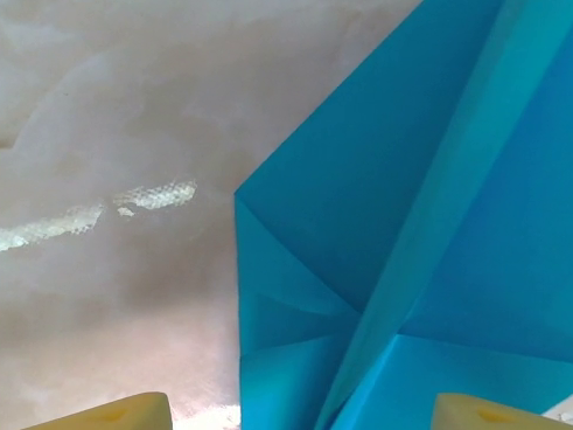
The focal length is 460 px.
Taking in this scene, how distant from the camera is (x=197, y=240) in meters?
0.124

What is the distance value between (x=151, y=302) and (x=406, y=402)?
0.080 meters

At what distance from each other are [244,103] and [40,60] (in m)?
0.050

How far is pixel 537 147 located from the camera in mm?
131

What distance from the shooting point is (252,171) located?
0.124 m

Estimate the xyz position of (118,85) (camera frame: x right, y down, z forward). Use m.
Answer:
(-0.042, -0.032, 0.117)

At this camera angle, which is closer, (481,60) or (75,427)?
(75,427)

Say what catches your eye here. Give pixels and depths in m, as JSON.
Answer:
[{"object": "paper plane", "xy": [452, 224], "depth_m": 0.130}]

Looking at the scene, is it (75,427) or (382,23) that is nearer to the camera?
(75,427)

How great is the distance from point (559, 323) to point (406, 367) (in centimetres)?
5.2

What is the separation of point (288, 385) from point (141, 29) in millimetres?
102

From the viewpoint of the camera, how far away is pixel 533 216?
0.133 meters

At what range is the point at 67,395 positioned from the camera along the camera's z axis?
12.5 cm

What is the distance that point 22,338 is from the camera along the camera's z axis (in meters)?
0.122

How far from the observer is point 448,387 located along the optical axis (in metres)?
0.134

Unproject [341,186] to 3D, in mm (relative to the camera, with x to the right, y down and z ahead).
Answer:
(15, -8, 126)

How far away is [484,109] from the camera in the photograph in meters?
0.125
